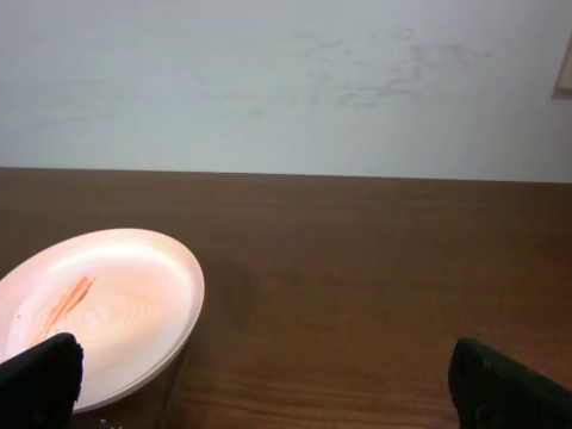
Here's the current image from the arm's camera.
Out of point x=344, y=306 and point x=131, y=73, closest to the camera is point x=344, y=306.
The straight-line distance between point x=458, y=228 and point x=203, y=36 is 42.6 cm.
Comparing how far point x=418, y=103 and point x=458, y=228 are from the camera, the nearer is point x=458, y=228.
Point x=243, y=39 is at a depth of 53.5 cm.
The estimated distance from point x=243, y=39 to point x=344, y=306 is 38.9 cm.
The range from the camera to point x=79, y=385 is 9.3 cm.
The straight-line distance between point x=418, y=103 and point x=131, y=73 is 42.6 cm.
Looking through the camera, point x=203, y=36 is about 53.6 cm away.
